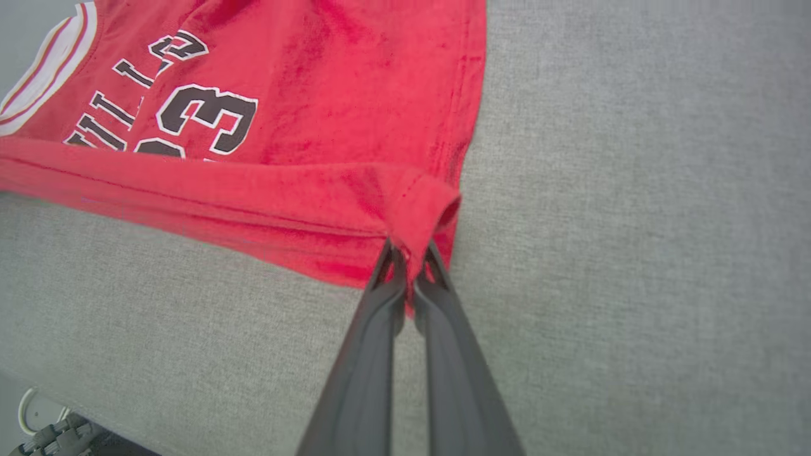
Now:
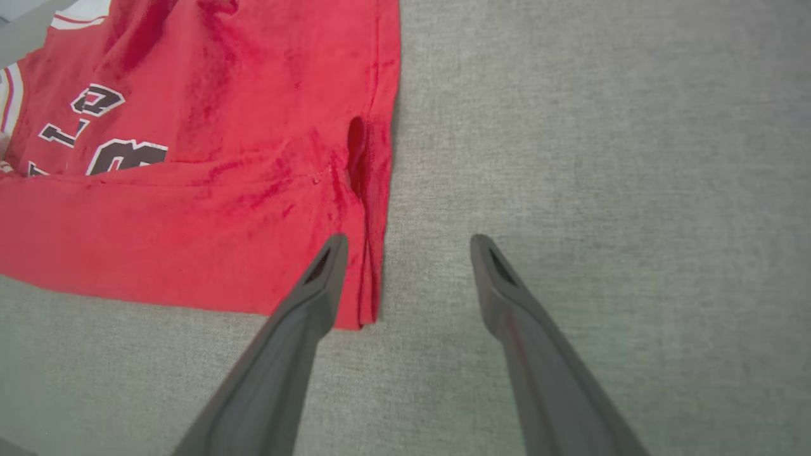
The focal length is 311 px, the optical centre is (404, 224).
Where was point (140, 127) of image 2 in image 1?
[223, 78]
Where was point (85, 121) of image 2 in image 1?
[168, 62]
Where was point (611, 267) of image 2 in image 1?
[662, 252]
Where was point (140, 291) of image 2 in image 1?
[204, 224]
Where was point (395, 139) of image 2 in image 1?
[476, 121]
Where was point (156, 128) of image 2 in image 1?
[242, 80]
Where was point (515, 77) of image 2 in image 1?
[587, 87]
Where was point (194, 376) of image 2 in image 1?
[247, 311]
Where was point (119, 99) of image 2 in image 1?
[203, 49]
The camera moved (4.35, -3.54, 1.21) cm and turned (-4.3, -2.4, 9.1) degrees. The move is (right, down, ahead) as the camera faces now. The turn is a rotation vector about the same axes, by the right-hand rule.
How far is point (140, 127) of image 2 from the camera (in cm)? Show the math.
Same point in image 1: (223, 78)
Lens distortion: too large to triangulate
Depth by eye ≈ 21.3 cm
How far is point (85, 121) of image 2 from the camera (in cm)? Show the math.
Same point in image 1: (168, 62)
Lens distortion: too large to triangulate
Depth by eye ≈ 21.2 cm
